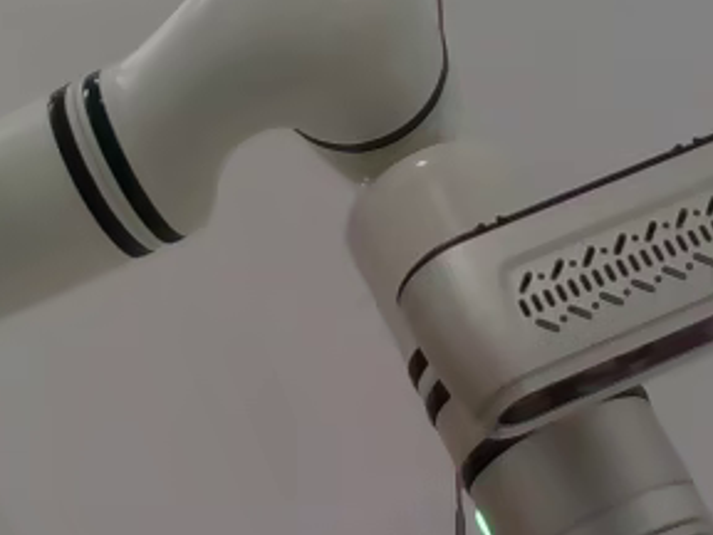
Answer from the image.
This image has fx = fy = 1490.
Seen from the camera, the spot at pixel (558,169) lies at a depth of 82.9 cm.
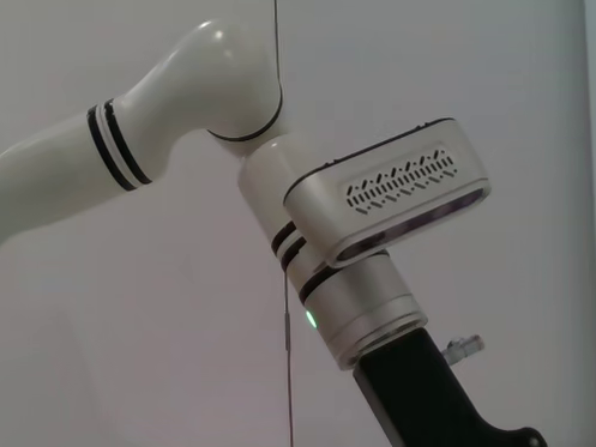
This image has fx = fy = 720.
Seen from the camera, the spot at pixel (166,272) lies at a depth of 81.6 cm.
